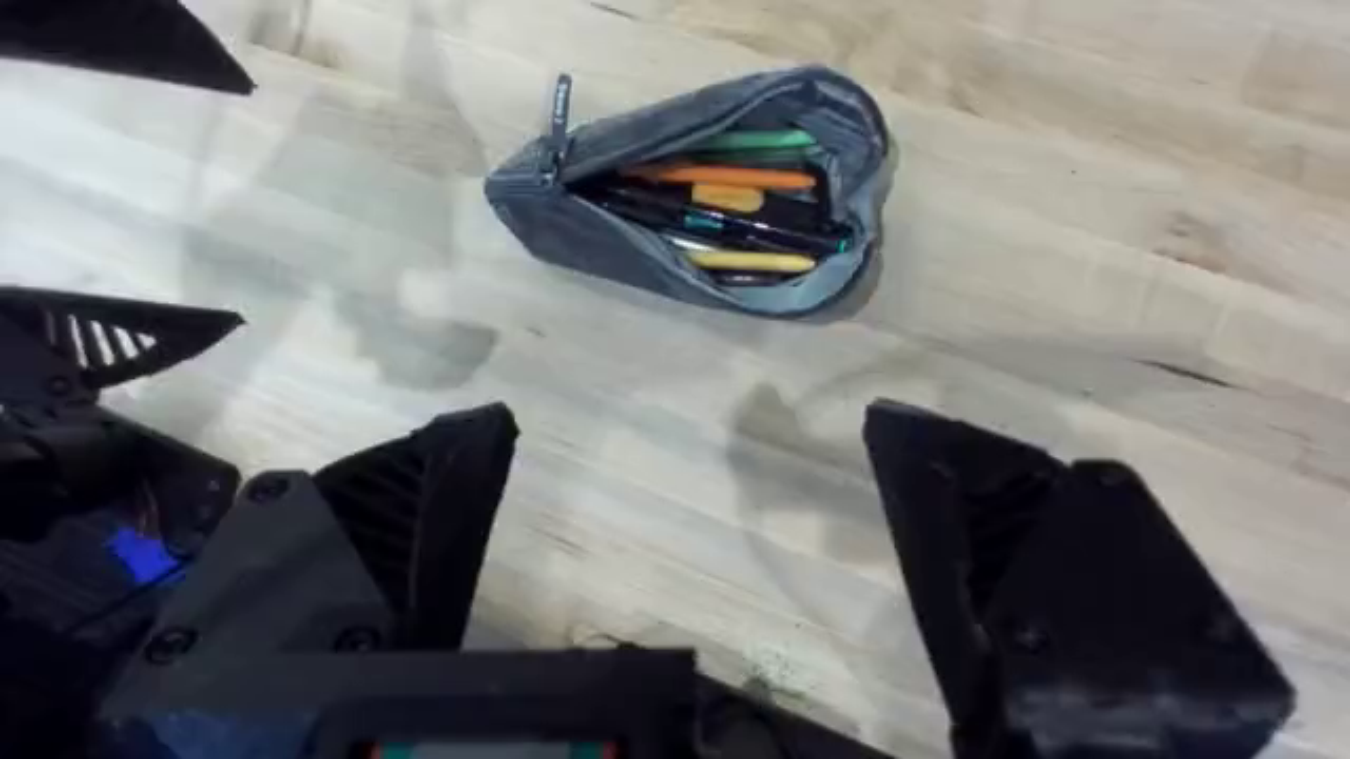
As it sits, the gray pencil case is 9.3 centimetres tall.
